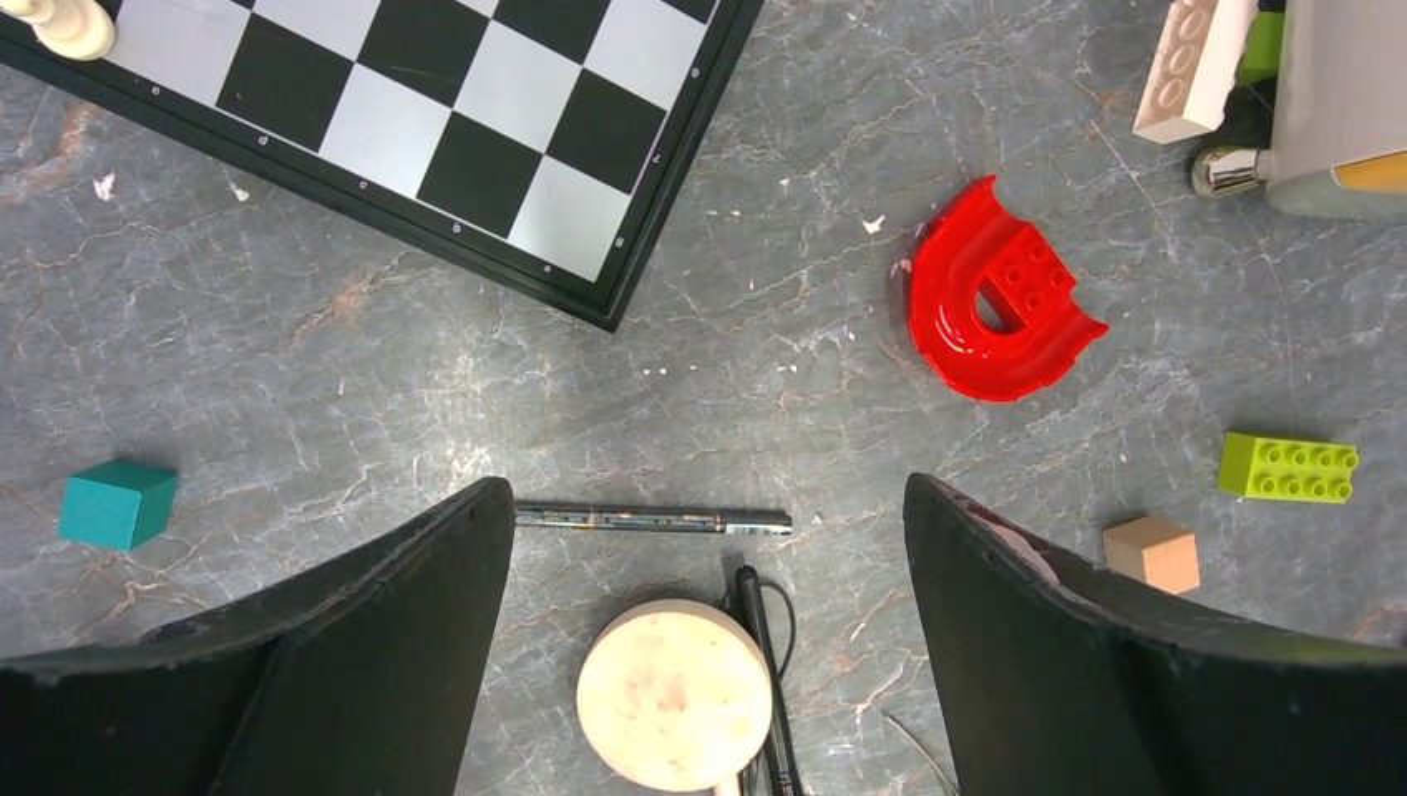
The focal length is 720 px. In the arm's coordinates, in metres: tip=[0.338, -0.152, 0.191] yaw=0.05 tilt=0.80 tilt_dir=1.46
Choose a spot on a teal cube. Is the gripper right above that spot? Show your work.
Teal cube: pixel (120, 496)
Spot straight below the gripper: (643, 405)
Offset right in the picture ≈ -0.200 m
Offset up in the picture ≈ -0.028 m
Picture right, in the arm's axes = (cos(yaw), sin(yaw)) = (cos(0.05), sin(0.05)) = (0.999, 0.050)
Picture up, in the arm's axes = (-sin(yaw), cos(yaw)) = (-0.050, 0.999)
Move = offset right × picture right + offset up × picture up = -0.200 × (0.999, 0.050) + (-0.028) × (-0.050, 0.999) = (-0.198, -0.038) m
Goal = tip + move = (0.338, -0.152) + (-0.198, -0.038) = (0.140, -0.190) m
Distance to move = √((-0.198)² + (-0.038)²) = 0.202 m
Lined up (within 0.02 m)? 0.202 ≥ 0.02, so no
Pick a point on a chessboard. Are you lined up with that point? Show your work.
Chessboard: pixel (485, 123)
Spot straight below the gripper: (643, 405)
Offset right in the picture ≈ -0.060 m
Offset up in the picture ≈ 0.110 m
Picture right, in the arm's axes = (cos(yaw), sin(yaw)) = (cos(0.05), sin(0.05)) = (0.999, 0.050)
Picture up, in the arm's axes = (-sin(yaw), cos(yaw)) = (-0.050, 0.999)
Move = offset right × picture right + offset up × picture up = -0.060 × (0.999, 0.050) + 0.110 × (-0.050, 0.999) = (-0.065, 0.107) m
Goal = tip + move = (0.338, -0.152) + (-0.065, 0.107) = (0.273, -0.045) m
Distance to move = √((-0.065)² + 0.107²) = 0.125 m
Lined up (within 0.02 m)? 0.125 ≥ 0.02, so no
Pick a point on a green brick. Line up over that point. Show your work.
Green brick: pixel (1273, 468)
Spot straight below the gripper: (643, 405)
Offset right in the picture ≈ 0.323 m
Offset up in the picture ≈ -0.038 m
Picture right, in the arm's axes = (cos(yaw), sin(yaw)) = (cos(0.05), sin(0.05)) = (0.999, 0.050)
Picture up, in the arm's axes = (-sin(yaw), cos(yaw)) = (-0.050, 0.999)
Move = offset right × picture right + offset up × picture up = 0.323 × (0.999, 0.050) + (-0.038) × (-0.050, 0.999) = (0.325, -0.022) m
Goal = tip + move = (0.338, -0.152) + (0.325, -0.022) = (0.663, -0.174) m
Distance to move = √(0.325² + (-0.022)²) = 0.326 m
Lined up before moving (within 0.02 m)? 0.326 ≥ 0.02, so no
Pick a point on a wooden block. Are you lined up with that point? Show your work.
Wooden block: pixel (1150, 548)
Spot straight below the gripper: (643, 405)
Offset right in the picture ≈ 0.246 m
Offset up in the picture ≈ -0.073 m
Picture right, in the arm's axes = (cos(yaw), sin(yaw)) = (cos(0.05), sin(0.05)) = (0.999, 0.050)
Picture up, in the arm's axes = (-sin(yaw), cos(yaw)) = (-0.050, 0.999)
Move = offset right × picture right + offset up × picture up = 0.246 × (0.999, 0.050) + (-0.073) × (-0.050, 0.999) = (0.249, -0.061) m
Goal = tip + move = (0.338, -0.152) + (0.249, -0.061) = (0.587, -0.213) m
Distance to move = √(0.249² + (-0.061)²) = 0.256 m
Lined up (within 0.02 m)? 0.256 ≥ 0.02, so no
